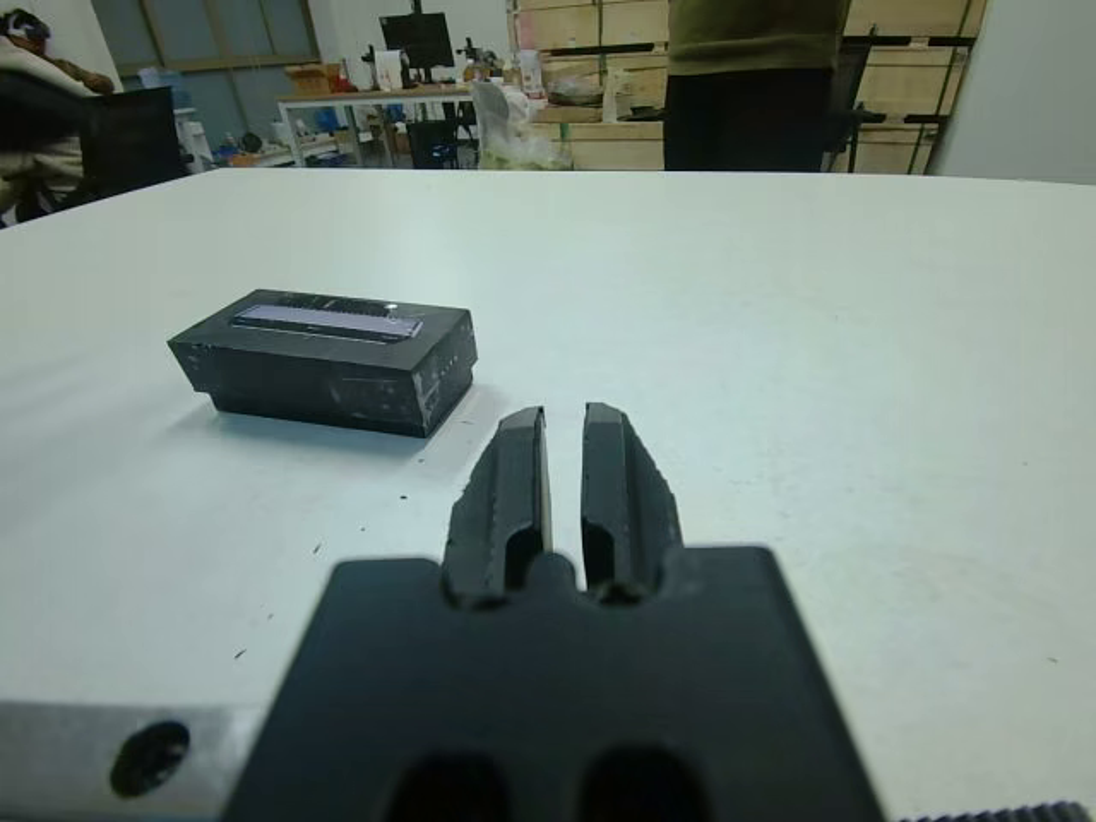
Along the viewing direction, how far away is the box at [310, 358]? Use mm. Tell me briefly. Along the camera's viewing axis, the box at [310, 358] is 205 mm out.
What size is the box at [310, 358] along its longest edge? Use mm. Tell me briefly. The span of the box at [310, 358] along its longest direction is 128 mm.
